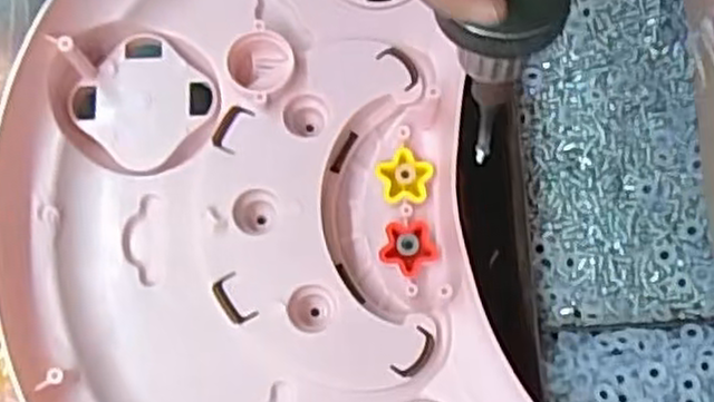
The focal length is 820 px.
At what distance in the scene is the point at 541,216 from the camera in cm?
37.0

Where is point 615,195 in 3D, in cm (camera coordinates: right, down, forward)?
(12.0, -0.3, 37.3)

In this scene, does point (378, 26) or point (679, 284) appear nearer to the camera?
point (679, 284)

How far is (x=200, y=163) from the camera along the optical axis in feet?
1.25

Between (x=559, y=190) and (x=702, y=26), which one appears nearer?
(x=702, y=26)

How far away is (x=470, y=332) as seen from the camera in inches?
13.66

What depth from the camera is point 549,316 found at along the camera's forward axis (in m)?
0.35

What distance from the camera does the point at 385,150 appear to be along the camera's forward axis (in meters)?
0.40

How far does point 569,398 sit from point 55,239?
0.23 m

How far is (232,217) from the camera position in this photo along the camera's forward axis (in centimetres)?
37.3

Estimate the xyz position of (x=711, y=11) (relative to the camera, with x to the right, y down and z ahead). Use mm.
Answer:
(125, -67, 286)

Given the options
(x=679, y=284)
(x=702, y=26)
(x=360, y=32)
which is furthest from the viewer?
(x=360, y=32)

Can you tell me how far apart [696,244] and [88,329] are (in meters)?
0.27

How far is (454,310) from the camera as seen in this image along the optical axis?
13.83 inches

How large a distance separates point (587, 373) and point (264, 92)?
0.19m

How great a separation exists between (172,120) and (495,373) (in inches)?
7.36

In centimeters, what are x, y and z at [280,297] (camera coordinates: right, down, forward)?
(-3.3, 4.3, 36.1)

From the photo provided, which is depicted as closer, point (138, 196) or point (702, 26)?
point (702, 26)

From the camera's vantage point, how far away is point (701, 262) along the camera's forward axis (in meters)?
0.36

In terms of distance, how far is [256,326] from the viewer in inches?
14.14

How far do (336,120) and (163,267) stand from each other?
0.337ft

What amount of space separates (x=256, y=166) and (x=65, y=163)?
8.3 centimetres

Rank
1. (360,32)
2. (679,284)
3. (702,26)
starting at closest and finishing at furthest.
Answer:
(702,26)
(679,284)
(360,32)
